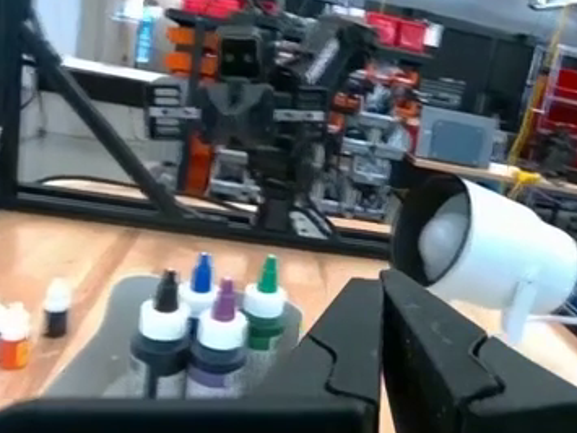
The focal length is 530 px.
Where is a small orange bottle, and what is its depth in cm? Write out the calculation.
Pixel: (17, 344)
Endpoints: (14, 303), (14, 368)
Size in pixels = 368 − 303 = 65 px
Real size ≈ 4.8 cm
Distance = focal length × real size / size in pixels = 530 × 4.8 / 65 = 39.1 cm
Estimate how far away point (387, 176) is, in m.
2.380
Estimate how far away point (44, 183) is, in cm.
79.8
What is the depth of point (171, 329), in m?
0.310
